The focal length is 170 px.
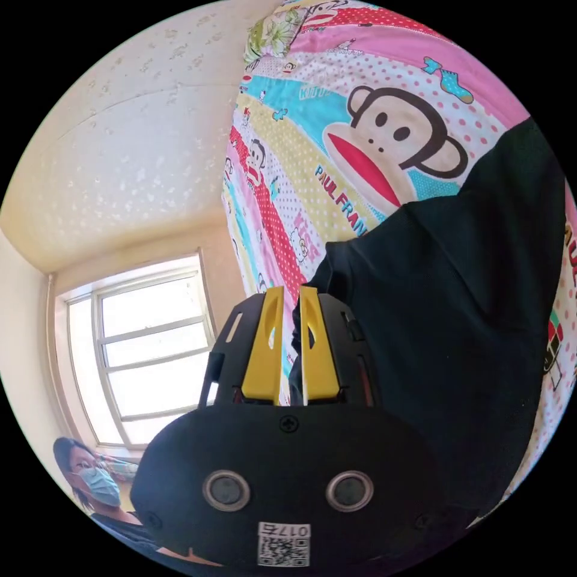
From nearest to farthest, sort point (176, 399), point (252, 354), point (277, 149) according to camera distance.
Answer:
point (252, 354)
point (277, 149)
point (176, 399)

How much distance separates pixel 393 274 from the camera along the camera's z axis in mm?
161

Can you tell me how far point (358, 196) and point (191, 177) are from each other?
1.24m

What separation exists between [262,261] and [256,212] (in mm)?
180

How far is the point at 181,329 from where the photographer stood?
1405 millimetres

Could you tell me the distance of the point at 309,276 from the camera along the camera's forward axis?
0.34 meters

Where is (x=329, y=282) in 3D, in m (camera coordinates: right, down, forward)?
(0.068, -0.018, 0.261)

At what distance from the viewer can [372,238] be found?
170 millimetres

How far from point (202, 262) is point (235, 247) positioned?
0.58 m

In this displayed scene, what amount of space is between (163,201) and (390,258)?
59.29 inches

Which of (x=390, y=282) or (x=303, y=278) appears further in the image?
(x=303, y=278)

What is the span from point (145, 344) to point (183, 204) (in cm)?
132.9

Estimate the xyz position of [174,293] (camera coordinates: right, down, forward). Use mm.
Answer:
(-1158, -4, 1508)

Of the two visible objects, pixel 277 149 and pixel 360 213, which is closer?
pixel 360 213

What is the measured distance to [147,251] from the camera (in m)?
1.28

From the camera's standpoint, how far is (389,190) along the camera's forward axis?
15.4 cm

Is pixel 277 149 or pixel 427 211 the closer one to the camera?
pixel 427 211

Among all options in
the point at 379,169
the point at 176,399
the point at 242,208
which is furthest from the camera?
the point at 176,399

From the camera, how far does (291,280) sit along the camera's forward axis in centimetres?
42.6

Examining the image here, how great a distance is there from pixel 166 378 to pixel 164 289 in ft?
2.90

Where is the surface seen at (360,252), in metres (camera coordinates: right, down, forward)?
(0.092, -0.051, 0.195)

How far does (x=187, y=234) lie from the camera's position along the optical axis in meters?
1.43

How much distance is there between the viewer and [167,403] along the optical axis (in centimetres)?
114.5
